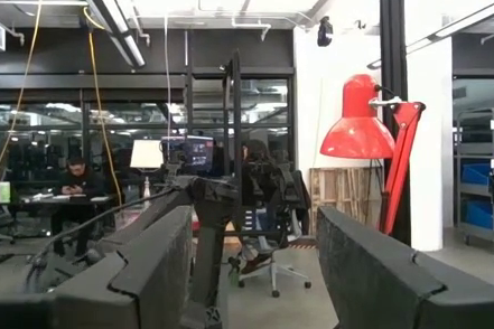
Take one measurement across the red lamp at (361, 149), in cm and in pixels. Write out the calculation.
Actual size ≈ 13.4 cm
Endpoints: (324, 140), (408, 162)
Size in the image = √((408 − 324)² + (162 − 140)²) = 87 px
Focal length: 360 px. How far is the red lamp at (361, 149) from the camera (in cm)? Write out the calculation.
Distance from the camera = focal length × actual size ÷ size in the image = 360 × 13.4 ÷ 87 = 55.4 cm
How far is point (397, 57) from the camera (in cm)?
62.8
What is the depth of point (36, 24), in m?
4.889
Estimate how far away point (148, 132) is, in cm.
504.2
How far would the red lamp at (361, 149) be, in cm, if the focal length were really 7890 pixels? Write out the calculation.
Distance from the camera = focal length × actual size ÷ size in the image = 7890 × 13.4 ÷ 87 = 1215.2 cm
